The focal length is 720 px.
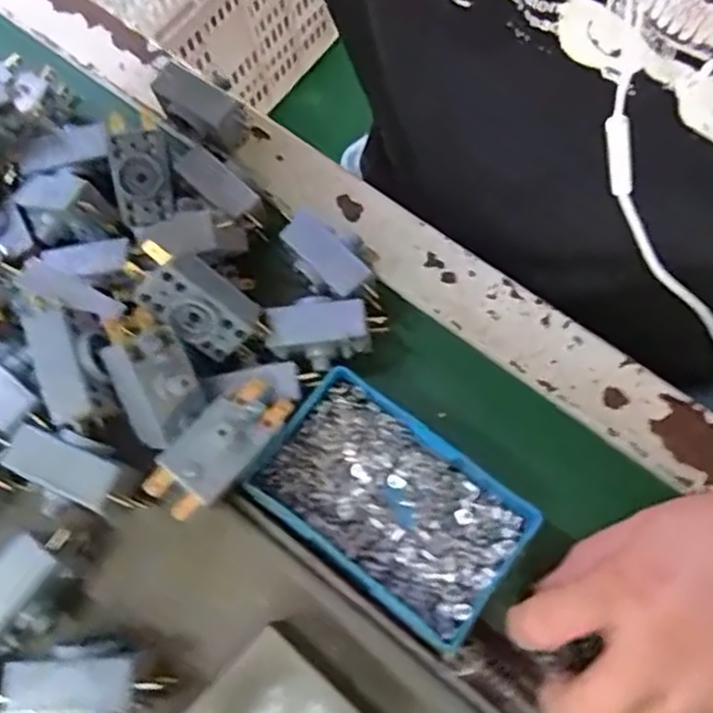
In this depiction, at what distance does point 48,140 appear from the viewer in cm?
38.6

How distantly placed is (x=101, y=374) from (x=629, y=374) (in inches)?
9.48

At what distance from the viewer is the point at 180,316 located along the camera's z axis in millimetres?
318

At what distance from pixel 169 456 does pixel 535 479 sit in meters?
0.167

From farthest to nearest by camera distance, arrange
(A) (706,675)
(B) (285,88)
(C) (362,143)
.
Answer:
(B) (285,88) → (C) (362,143) → (A) (706,675)

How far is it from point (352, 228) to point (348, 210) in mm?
11

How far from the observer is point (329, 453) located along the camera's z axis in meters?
0.335

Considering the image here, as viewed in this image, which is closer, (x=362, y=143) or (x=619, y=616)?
(x=619, y=616)

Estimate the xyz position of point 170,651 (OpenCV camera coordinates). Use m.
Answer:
(-0.076, 0.120, 0.299)

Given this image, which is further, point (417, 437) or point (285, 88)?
point (285, 88)

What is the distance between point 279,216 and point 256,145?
0.050 meters

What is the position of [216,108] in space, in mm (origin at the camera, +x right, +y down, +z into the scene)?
(-72, -128, 376)

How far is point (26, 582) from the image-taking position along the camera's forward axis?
0.935 feet

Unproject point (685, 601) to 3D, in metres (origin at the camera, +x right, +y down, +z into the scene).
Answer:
(0.119, 0.089, 0.256)

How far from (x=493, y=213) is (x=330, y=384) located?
121 millimetres

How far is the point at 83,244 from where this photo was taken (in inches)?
14.22

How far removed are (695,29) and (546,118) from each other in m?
0.080

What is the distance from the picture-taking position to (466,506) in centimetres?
32.9

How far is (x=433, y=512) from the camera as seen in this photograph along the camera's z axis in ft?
1.079

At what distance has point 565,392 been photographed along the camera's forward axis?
339 mm

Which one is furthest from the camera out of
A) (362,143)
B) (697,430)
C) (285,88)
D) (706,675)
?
(285,88)

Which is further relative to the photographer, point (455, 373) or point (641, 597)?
point (455, 373)

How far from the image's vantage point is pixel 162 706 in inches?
11.42
